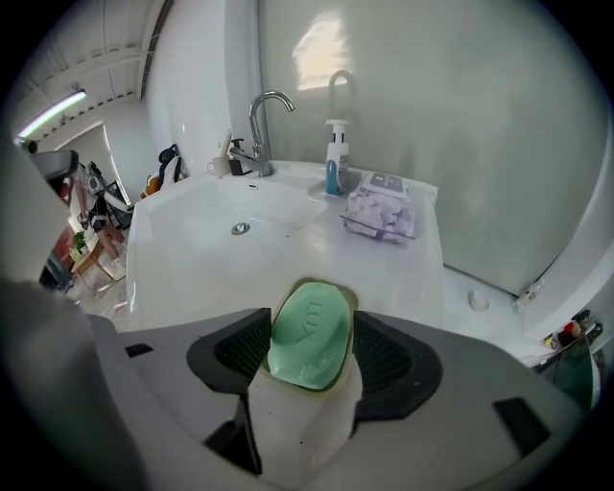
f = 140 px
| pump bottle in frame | 1 |
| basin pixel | (192, 249) |
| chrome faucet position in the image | (264, 167) |
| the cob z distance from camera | not in this picture |
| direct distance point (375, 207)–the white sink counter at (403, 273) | 91 millimetres |
